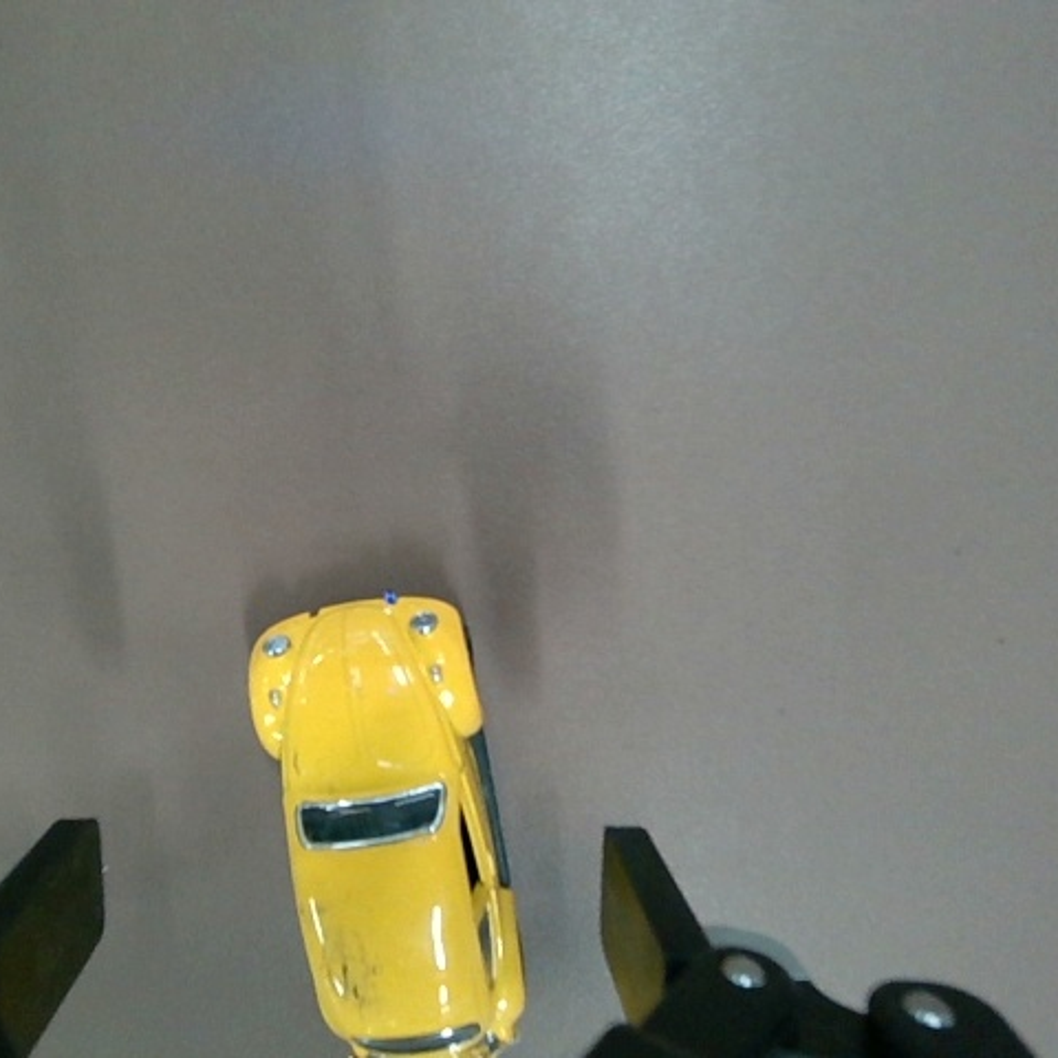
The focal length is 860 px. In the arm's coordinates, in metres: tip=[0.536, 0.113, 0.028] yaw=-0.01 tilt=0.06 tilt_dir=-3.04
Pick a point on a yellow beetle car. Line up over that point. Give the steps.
Yellow beetle car: pixel (373, 794)
Spot straight below the gripper: (359, 842)
Gap right in the image: about 0.003 m
Gap up in the image: about 0.009 m
Image right, in the arm's axes = (cos(yaw), sin(yaw)) = (cos(-0.01), sin(-0.01)) = (1.000, -0.010)
Image up, in the arm's axes = (-sin(yaw), cos(yaw)) = (0.010, 1.000)
Move = gap right * image right + gap up * image up = 0.003 * (1.000, -0.010) + 0.009 * (0.010, 1.000) = (0.003, 0.009) m
Goal = tip + move = (0.536, 0.113) + (0.003, 0.009) = (0.539, 0.122) m
Length of the move = sqrt(0.003^2 + 0.009^2) = 0.009 m
Lined up already (within 0.02 m)? 0.009 < 0.02, so yes
